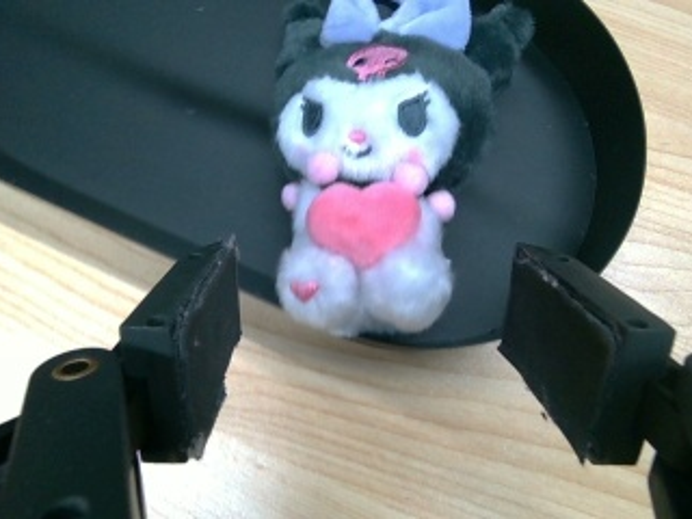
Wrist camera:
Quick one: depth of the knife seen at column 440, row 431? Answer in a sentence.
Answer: I can't find the knife in this picture.
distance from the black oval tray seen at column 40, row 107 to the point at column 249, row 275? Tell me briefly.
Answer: Roughly 114 mm.
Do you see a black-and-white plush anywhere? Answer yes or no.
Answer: Yes.
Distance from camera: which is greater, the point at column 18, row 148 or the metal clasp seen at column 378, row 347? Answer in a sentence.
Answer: This image doesn't seem to have a metal clasp in it.
